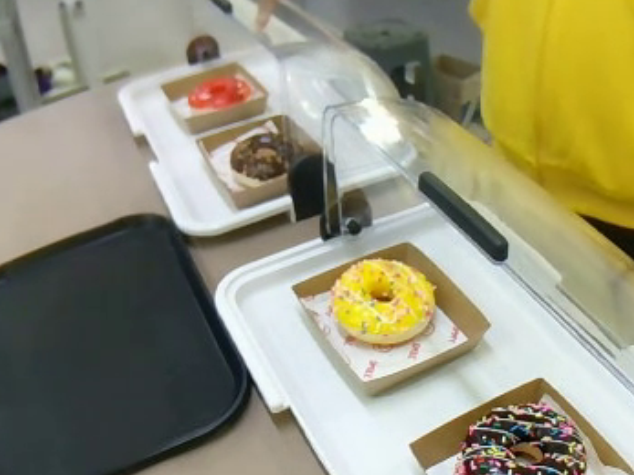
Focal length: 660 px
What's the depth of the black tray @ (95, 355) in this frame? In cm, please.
~61.6 cm
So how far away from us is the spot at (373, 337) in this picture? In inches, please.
~22.3 in
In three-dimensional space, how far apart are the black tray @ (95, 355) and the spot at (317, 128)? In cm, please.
~30.9 cm
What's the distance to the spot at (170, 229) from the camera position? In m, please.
~0.756 m
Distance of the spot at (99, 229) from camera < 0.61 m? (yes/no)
No
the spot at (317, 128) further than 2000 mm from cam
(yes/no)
No
